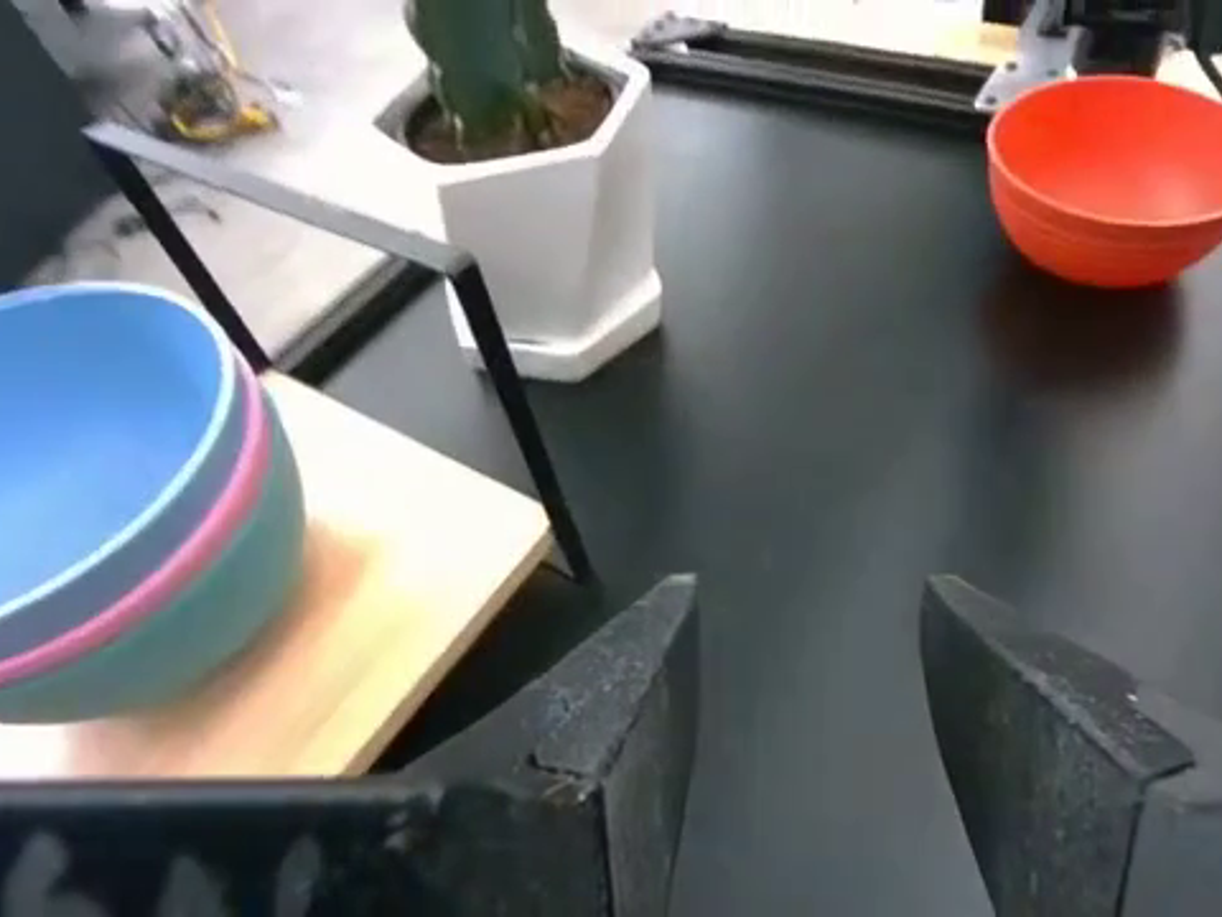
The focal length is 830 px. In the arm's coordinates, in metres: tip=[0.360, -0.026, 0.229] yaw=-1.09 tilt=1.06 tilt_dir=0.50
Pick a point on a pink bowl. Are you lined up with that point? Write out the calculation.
Pink bowl: pixel (220, 523)
Going straight down, the gripper lands: below the image
Gap right in the image ≈ -0.179 m
Gap up in the image ≈ 0.100 m
Image right, in the arm's axes = (cos(yaw), sin(yaw)) = (cos(-1.09), sin(-1.09)) = (0.462, -0.887)
Image up, in the arm's axes = (-sin(yaw), cos(yaw)) = (0.887, 0.462)
Move = gap right · image right + gap up · image up = -0.179 · (0.462, -0.887) + 0.100 · (0.887, 0.462) = (0.006, 0.205) m
Target = tip + move = (0.360, -0.026) + (0.006, 0.205) = (0.366, 0.179) m
Length of the move = √(0.006² + 0.205²) = 0.205 m
Lined up (within 0.02 m)? 0.205 ≥ 0.02, so no
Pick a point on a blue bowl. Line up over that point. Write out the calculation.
Blue bowl: pixel (44, 419)
Going straight down, the gripper lands: below the image
Gap right in the image ≈ -0.282 m
Gap up in the image ≈ 0.162 m
Image right, in the arm's axes = (cos(yaw), sin(yaw)) = (cos(-1.09), sin(-1.09)) = (0.462, -0.887)
Image up, in the arm's axes = (-sin(yaw), cos(yaw)) = (0.887, 0.462)
Move = gap right · image right + gap up · image up = -0.282 · (0.462, -0.887) + 0.162 · (0.887, 0.462) = (0.013, 0.325) m
Target = tip + move = (0.360, -0.026) + (0.013, 0.325) = (0.373, 0.299) m
Length of the move = √(0.013² + 0.325²) = 0.325 m
Already lined up (within 0.02 m)? 0.325 ≥ 0.02, so no
